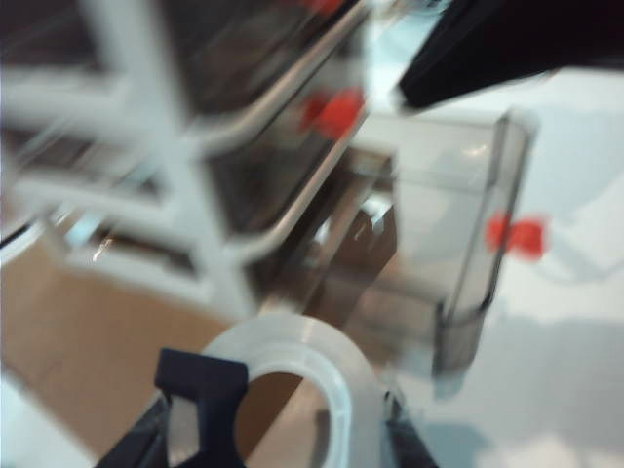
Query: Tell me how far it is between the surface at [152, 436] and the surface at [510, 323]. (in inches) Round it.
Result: 11 in
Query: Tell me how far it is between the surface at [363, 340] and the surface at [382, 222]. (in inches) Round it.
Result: 3 in
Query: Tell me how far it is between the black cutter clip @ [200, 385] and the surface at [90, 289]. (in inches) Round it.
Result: 7 in
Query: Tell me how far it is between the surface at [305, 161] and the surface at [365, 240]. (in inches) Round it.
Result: 4 in
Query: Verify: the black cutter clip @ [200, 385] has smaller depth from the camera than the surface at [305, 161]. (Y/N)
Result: Y
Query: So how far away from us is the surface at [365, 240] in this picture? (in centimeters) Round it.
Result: 31 cm
